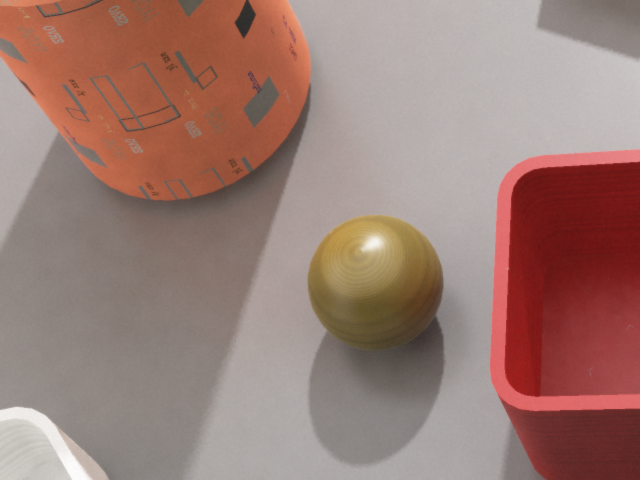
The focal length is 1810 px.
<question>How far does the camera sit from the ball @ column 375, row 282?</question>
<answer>Approx. 51.0 centimeters.</answer>
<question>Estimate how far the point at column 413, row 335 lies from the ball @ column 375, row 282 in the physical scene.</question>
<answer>Approx. 2.3 centimeters.</answer>
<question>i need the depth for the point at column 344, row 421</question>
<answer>Approx. 53.4 centimeters.</answer>
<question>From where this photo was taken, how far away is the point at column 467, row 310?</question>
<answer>Approx. 54.0 centimeters.</answer>
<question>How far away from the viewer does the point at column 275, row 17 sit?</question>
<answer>Approx. 55.3 centimeters.</answer>
